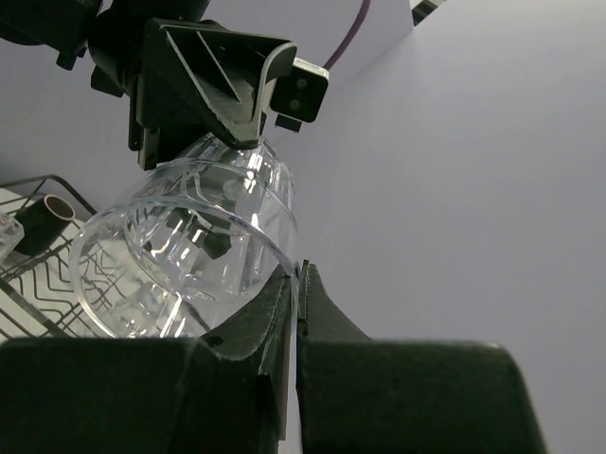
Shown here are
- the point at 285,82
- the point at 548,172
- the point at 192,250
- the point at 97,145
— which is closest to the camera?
the point at 192,250

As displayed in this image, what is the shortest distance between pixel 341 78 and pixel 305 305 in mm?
904

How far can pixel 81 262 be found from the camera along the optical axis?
5.35 inches

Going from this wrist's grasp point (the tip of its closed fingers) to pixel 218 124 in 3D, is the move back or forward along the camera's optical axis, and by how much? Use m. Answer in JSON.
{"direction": "forward", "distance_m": 0.030}

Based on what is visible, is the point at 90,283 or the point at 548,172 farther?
the point at 548,172

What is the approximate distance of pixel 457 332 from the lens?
0.631m

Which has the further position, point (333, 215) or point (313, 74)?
point (333, 215)

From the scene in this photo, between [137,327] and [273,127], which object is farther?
[273,127]

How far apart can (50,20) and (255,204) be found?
8.15 inches

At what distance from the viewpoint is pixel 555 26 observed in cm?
74.3

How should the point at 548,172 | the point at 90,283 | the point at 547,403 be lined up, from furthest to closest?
the point at 548,172
the point at 547,403
the point at 90,283

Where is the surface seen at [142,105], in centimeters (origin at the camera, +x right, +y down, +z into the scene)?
(-9.5, -6.8, 20.9)

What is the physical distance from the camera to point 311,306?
0.316 ft

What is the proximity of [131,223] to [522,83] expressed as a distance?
0.810m

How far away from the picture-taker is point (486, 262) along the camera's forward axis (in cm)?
64.8

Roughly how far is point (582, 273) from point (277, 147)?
694 millimetres

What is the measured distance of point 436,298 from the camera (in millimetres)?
666

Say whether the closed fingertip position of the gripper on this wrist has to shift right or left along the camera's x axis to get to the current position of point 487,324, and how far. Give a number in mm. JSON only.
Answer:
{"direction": "right", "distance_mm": 301}

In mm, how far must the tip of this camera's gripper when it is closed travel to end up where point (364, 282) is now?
604

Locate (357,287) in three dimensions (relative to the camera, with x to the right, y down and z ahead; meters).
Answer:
(0.093, 0.122, 0.738)

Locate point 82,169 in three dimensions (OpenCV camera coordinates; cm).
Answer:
(-45.9, -11.2, 74.4)

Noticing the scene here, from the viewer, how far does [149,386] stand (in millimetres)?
31

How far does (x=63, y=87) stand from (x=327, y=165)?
1.732 feet

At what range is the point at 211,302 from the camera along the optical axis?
6.77 inches

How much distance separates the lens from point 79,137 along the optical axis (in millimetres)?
694

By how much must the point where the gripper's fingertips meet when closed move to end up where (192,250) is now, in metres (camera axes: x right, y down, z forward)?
(-0.050, -0.007, 0.025)

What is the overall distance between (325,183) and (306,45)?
0.990 feet
